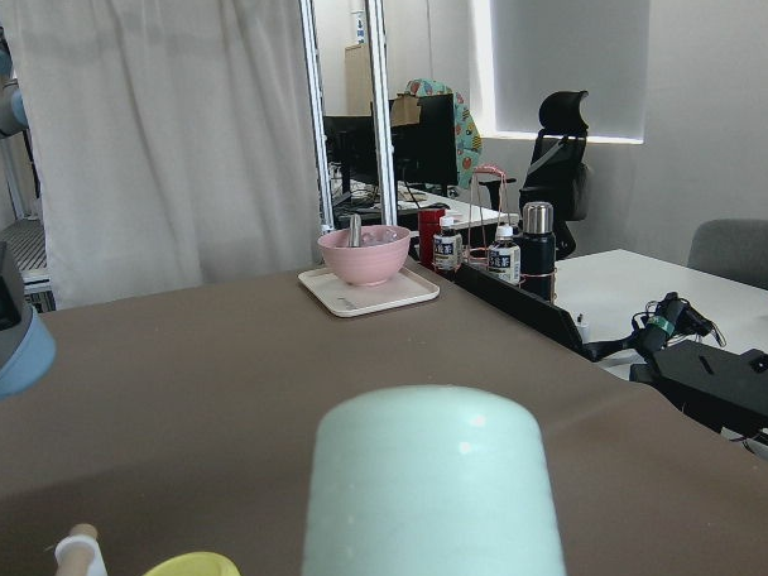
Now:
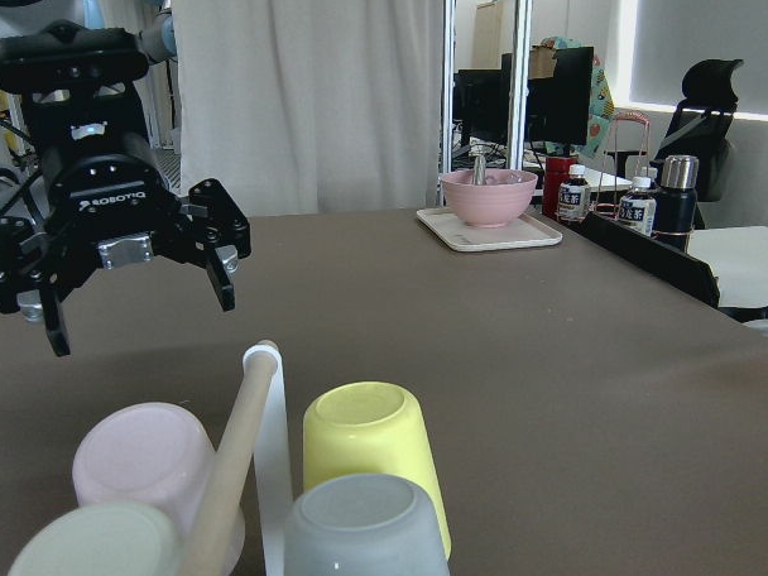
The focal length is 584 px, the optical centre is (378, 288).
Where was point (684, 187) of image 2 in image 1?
[543, 232]
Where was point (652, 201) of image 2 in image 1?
[516, 248]
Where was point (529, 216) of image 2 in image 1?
[408, 269]
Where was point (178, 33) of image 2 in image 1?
[28, 107]
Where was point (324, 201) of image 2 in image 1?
[207, 264]
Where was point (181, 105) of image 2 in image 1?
[40, 179]
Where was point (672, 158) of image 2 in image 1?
[529, 206]
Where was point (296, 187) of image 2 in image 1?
[175, 253]
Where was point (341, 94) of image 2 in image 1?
[212, 156]
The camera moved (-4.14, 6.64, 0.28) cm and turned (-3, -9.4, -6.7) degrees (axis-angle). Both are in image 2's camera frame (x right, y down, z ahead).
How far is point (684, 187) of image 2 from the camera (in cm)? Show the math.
In image 1: (543, 232)
Lens distortion: small
Corrected for the turn = (543, 232) rotated by (3, 9.4, 6.7) degrees = (661, 223)
Shift in y = 223 - 187 = 36 px
Pixels from centre = 223 - 288 = -65 px
Depth = (focal length × move down - pixels from centre × move ahead) / shift = (584 × 6.64 - (-65) × 0.28) / 36 = (3877.76 - (-18.2)) / 36 = 3895.96 / 36 = 108.2 cm
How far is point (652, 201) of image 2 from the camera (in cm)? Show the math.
In image 1: (516, 248)
Lens distortion: small
Corrected for the turn = (516, 248) rotated by (3, 9.4, 6.7) degrees = (629, 237)
Shift in y = 237 - 201 = 36 px
Pixels from centre = 237 - 288 = -51 px
Depth = (focal length × move down - pixels from centre × move ahead) / shift = (584 × 6.64 - (-51) × 0.28) / 36 = (3877.76 - (-14.28)) / 36 = 3892.04 / 36 = 108.1 cm
